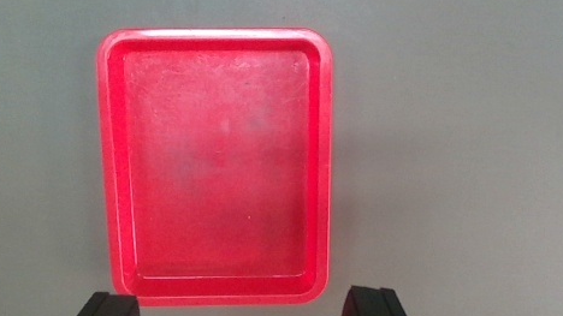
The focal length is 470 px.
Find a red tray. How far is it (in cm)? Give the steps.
Pixel: (215, 117)
Opposite edges: (214, 30), (214, 303)
Size in pixels = 303 - 30 = 273 px
Real size ≈ 33.0 cm
Distance = focal length × real size / size in pixels = 470 × 33.0 / 273 = 56.8 cm
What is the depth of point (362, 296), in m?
0.21
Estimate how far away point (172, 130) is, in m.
0.56
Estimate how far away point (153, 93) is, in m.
0.55
